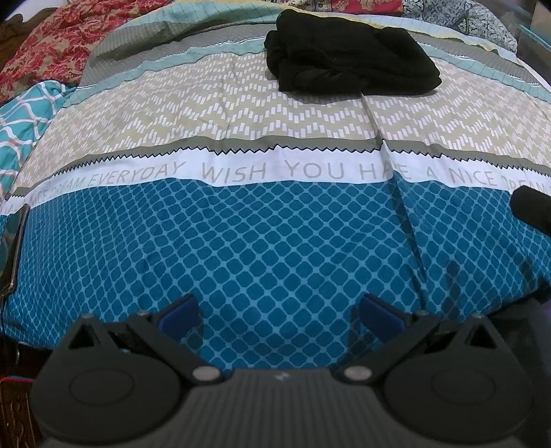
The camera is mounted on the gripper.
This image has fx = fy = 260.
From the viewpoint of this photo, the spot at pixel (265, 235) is 18.3 centimetres away.
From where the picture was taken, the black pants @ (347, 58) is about 25.3 centimetres away.
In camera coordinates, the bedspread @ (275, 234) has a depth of 18.5 centimetres.
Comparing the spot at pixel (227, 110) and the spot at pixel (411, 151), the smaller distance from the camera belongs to the spot at pixel (411, 151).
